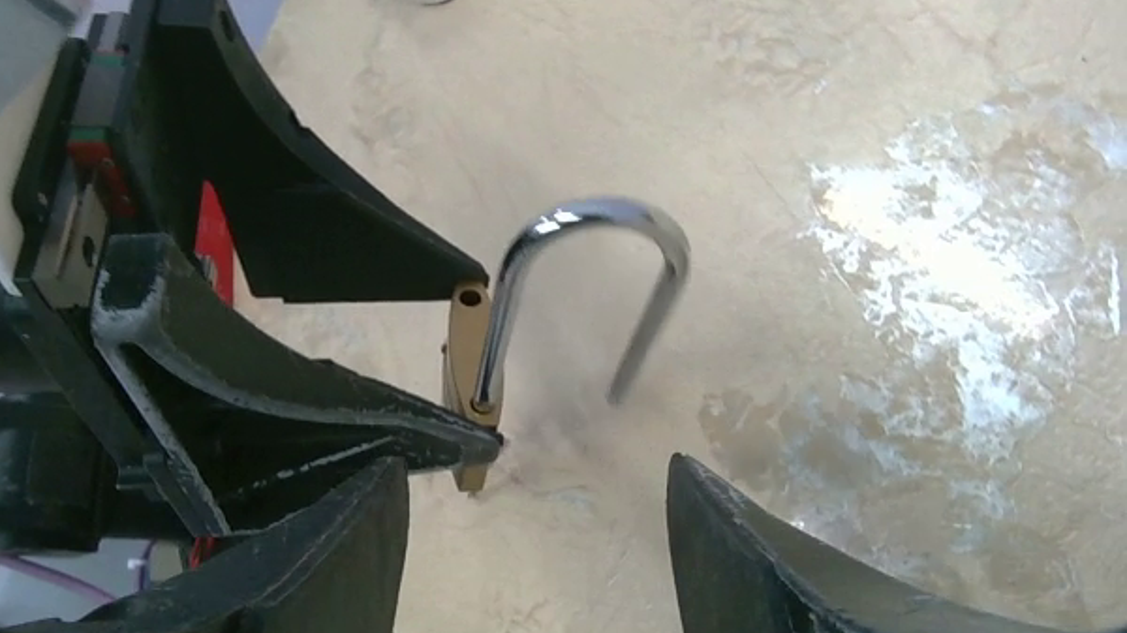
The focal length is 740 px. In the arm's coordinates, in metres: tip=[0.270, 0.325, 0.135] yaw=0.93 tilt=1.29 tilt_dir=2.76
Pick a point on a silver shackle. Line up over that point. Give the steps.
Silver shackle: at (573, 216)
Going straight down, the gripper lands at: (785, 526)
Gap right in the image ≈ 0.011 m, after correcting for the viewing angle (in raw pixels, the point is left of the landing spot)
Gap up in the image ≈ 0.054 m
Image right, in the arm's axes = (cos(yaw), sin(yaw)) = (cos(0.93), sin(0.93)) = (0.598, 0.802)
Image up, in the arm's axes = (-sin(yaw), cos(yaw)) = (-0.802, 0.598)
Move = gap right × image right + gap up × image up = 0.011 × (0.598, 0.802) + 0.054 × (-0.802, 0.598) = (-0.037, 0.041) m
Goal = tip + move = (0.270, 0.325) + (-0.037, 0.041) = (0.233, 0.366) m
Distance to move = √((-0.037)² + 0.041²) = 0.055 m
Lined up to begin with (within 0.02 m)? 0.055 ≥ 0.02, so no
